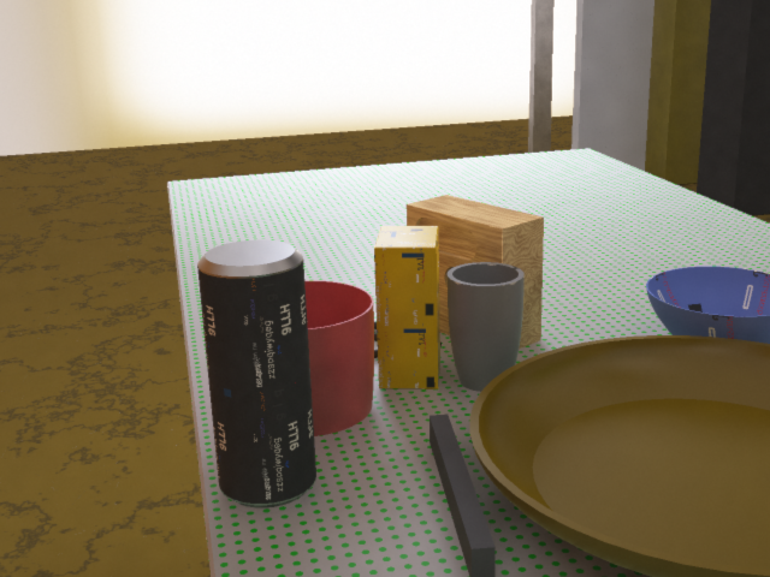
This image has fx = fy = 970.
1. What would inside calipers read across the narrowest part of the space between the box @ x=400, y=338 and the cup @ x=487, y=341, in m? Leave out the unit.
0.006
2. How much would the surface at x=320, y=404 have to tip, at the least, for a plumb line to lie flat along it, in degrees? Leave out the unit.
4
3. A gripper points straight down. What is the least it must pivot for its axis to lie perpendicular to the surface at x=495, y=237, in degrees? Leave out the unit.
90
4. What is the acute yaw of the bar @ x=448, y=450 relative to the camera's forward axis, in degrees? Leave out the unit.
5
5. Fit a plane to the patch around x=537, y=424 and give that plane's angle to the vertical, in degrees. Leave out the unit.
59
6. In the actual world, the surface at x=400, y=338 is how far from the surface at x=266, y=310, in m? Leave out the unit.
0.175
